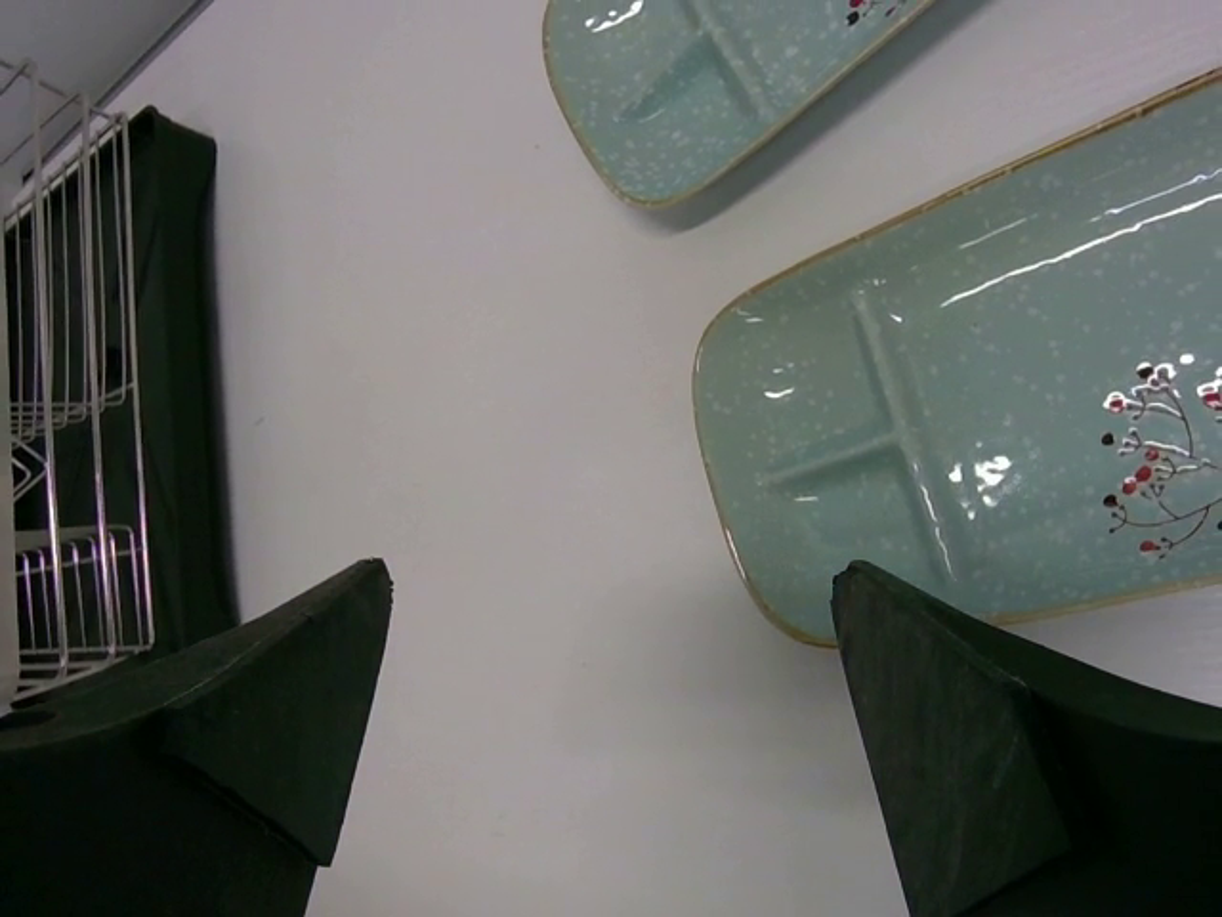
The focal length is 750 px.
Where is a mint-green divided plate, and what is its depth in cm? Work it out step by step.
Position in the image: (969, 402)
Edge pixels: (949, 197), (1030, 615)
Span in the image = sqrt((1030 - 949)^2 + (615 - 197)^2) = 426 px
True span ≈ 13.3 cm
Depth = focal length * true span / span in the image = 750 * 13.3 / 426 = 23.4 cm
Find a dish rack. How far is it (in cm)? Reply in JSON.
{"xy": [79, 597], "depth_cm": 51.5}
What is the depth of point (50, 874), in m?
0.061
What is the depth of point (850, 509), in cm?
27.1
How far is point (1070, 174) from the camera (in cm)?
22.5
